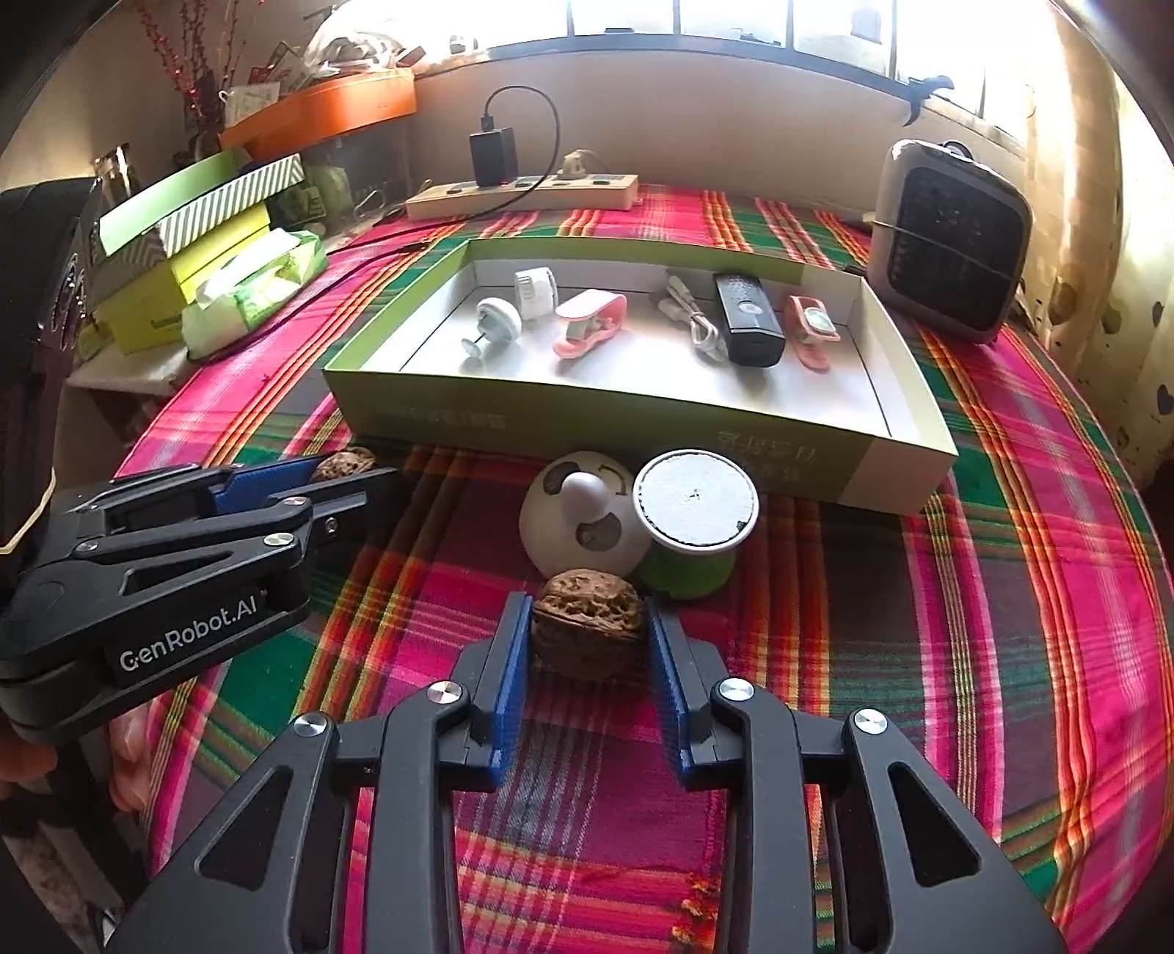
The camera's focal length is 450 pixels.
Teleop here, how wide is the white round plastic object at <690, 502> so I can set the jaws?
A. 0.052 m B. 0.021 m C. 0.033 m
C. 0.033 m
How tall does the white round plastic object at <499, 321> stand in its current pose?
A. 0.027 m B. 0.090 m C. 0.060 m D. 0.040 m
A. 0.027 m
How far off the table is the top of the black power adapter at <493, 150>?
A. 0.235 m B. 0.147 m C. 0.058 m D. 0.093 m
D. 0.093 m
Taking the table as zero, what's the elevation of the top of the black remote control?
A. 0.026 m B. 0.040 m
A. 0.026 m
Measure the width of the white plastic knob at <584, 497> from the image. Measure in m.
0.015 m
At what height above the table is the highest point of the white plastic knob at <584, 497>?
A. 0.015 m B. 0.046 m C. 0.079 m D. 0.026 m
D. 0.026 m
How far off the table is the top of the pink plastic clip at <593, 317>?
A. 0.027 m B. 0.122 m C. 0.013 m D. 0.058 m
A. 0.027 m
